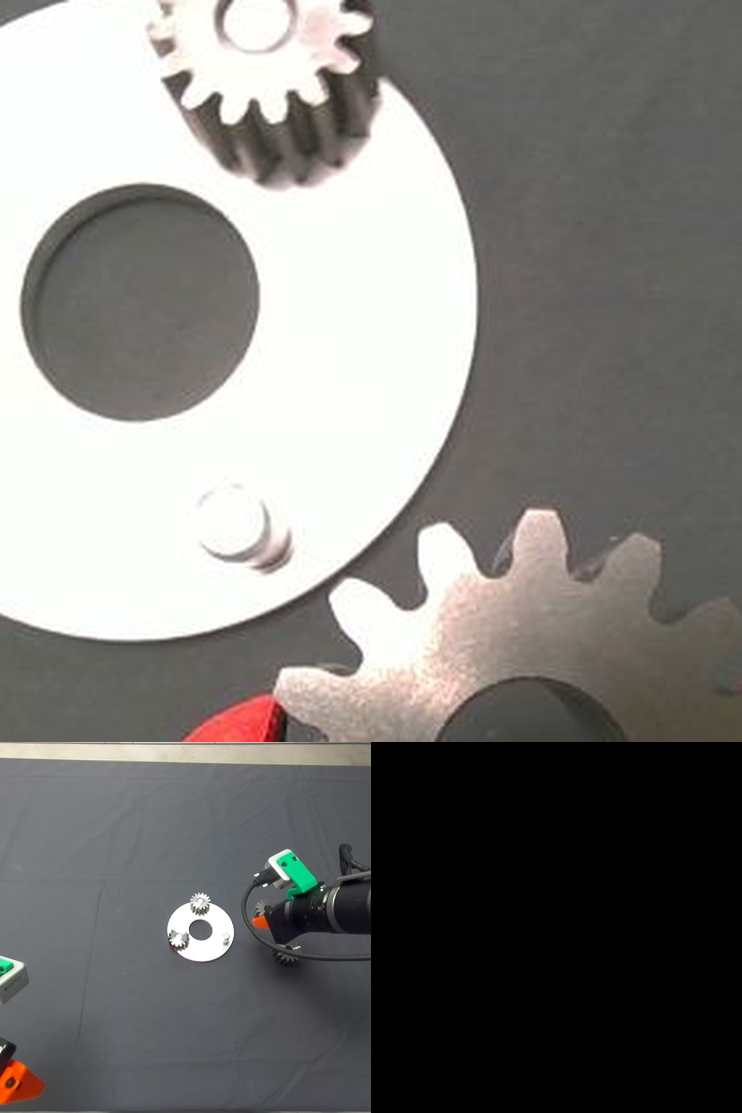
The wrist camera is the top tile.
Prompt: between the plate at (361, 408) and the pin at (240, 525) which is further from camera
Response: plate

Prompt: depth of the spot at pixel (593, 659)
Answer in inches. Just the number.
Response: 2.9

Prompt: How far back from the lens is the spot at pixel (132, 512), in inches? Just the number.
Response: 8.2

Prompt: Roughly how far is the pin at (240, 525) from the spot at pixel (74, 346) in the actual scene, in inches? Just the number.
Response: 2.6

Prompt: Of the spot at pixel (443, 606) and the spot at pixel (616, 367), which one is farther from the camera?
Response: spot at pixel (616, 367)

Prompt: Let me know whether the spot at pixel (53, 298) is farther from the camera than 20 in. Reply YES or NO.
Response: NO

